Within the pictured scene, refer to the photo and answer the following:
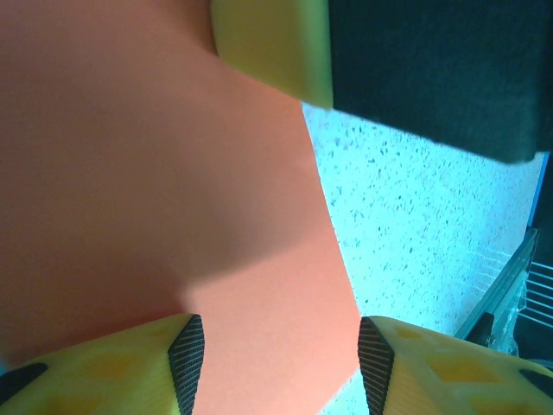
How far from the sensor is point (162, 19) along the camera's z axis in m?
0.073

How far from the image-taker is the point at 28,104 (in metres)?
0.061

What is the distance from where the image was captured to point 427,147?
0.179 metres

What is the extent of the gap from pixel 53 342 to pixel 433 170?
7.53 inches

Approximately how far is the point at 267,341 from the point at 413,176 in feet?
0.369

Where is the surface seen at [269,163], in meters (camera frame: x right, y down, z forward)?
(-0.002, -0.013, 0.105)

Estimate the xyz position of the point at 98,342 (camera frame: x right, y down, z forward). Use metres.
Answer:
(-0.038, 0.029, 0.071)

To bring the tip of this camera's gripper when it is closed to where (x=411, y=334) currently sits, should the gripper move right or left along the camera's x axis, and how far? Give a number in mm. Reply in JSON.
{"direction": "right", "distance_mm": 29}

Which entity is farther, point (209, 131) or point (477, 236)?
point (477, 236)

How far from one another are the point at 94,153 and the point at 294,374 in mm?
123

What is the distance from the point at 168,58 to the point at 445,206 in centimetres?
20.2

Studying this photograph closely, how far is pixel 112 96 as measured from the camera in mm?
70

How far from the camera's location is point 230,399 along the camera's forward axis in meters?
0.122

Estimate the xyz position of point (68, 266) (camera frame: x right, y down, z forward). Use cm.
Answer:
(-4.5, 1.3, 7.3)

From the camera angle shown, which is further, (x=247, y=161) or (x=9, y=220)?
(x=247, y=161)

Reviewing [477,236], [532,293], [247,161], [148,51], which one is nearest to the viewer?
[148,51]

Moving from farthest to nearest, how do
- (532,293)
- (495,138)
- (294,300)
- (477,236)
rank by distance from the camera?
(532,293)
(477,236)
(294,300)
(495,138)

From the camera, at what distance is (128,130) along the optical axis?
7.4cm

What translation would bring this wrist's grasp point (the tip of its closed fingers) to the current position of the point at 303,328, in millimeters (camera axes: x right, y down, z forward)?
(10, 17, 49)

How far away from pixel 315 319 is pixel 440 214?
0.404 ft

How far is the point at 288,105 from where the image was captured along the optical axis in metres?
0.105

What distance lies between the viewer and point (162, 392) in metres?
0.065

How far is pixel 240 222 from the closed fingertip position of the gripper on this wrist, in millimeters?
34

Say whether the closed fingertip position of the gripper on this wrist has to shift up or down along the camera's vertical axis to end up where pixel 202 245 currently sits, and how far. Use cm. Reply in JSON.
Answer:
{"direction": "up", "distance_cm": 2.3}

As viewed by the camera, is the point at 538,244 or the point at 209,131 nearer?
the point at 209,131

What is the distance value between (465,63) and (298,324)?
116mm

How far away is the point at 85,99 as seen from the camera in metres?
0.067
